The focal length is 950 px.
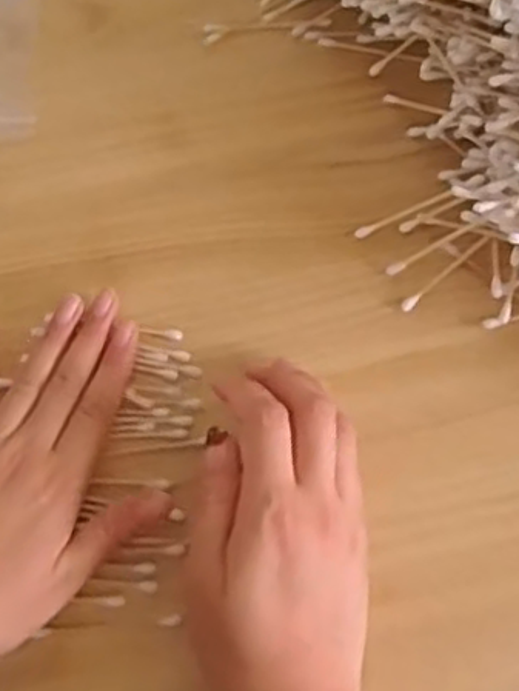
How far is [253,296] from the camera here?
49.6cm

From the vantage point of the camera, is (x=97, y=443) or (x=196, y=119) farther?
(x=196, y=119)

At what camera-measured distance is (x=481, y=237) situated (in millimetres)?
481

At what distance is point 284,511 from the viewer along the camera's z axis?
406mm

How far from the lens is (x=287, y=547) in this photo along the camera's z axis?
0.405 meters

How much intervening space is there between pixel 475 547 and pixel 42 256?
26.1 centimetres

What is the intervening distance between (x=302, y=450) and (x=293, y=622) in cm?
6.9

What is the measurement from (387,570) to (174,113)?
0.263m

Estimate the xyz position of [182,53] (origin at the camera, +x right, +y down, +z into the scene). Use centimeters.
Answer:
(-4.4, -16.7, 52.4)

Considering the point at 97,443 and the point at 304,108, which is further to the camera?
the point at 304,108

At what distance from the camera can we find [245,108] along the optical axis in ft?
1.700

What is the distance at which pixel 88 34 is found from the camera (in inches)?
20.73

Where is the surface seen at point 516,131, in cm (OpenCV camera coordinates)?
(12.1, -10.2, 44.3)

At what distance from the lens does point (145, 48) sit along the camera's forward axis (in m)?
0.525

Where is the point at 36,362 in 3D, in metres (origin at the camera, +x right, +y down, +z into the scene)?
(-0.110, 0.007, 0.469)

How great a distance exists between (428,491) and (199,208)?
0.613ft

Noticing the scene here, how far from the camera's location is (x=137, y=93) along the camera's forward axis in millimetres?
520

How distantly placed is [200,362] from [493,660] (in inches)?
7.48

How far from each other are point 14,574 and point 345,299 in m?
0.205

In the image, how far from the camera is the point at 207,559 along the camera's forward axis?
0.411 meters
